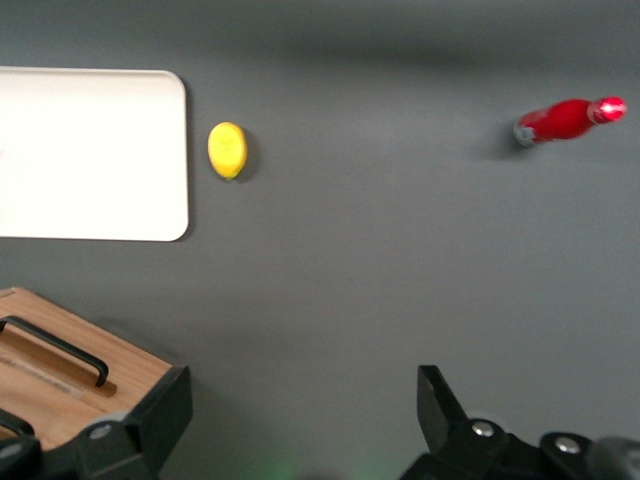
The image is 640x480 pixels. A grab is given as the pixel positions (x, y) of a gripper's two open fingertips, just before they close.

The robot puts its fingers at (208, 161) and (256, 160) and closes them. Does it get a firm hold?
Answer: Yes

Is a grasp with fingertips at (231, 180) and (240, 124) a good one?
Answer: Yes

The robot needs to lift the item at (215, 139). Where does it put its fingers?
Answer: [[206, 151], [255, 155]]

